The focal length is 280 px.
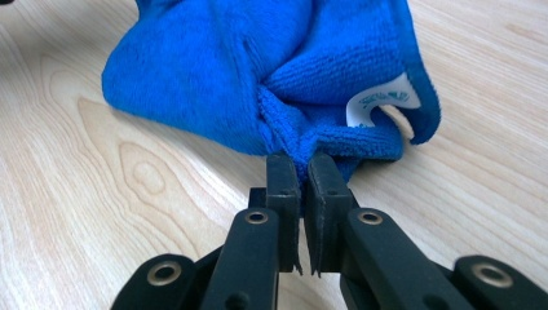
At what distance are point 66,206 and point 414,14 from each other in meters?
0.25

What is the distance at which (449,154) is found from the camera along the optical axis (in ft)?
0.46

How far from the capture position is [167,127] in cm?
16.8

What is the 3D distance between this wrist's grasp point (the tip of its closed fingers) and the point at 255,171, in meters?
0.04

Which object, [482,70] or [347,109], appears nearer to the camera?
[347,109]

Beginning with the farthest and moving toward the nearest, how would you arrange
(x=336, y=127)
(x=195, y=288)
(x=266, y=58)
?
(x=266, y=58) > (x=336, y=127) > (x=195, y=288)

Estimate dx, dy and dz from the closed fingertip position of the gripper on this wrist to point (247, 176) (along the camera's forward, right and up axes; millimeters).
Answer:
(33, -22, -5)

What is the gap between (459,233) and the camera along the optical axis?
4.77 inches

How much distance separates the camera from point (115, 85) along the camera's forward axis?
6.56 inches

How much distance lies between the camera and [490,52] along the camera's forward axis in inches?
6.75

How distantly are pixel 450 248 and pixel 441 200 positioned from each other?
2.2cm

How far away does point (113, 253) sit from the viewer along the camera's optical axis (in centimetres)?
13.2

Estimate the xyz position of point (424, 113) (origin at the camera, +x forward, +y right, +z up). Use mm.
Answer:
(96, 52, 14)

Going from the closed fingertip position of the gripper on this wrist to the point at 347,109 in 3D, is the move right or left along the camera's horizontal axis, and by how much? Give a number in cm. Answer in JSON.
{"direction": "right", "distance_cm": 2.0}

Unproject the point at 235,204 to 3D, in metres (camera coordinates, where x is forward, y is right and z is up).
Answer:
(0.139, -0.019, -0.025)

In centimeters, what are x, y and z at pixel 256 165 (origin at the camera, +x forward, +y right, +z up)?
(14.8, -0.9, -0.6)

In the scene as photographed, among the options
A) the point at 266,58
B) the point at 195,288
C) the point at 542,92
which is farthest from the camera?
the point at 542,92

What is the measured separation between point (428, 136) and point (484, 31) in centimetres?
12.6

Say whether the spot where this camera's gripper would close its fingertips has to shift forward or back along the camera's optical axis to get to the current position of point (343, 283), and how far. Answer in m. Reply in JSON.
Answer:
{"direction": "back", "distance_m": 0.040}

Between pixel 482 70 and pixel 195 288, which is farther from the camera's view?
pixel 482 70

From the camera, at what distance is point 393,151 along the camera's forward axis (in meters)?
0.12

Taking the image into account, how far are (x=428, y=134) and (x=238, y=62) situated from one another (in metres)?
0.08

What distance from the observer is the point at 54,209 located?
0.485ft

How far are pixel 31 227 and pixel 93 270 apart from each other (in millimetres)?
47

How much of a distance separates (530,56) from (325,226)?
0.18 metres

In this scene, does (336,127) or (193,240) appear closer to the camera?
(336,127)

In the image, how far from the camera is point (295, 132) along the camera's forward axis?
0.340 ft
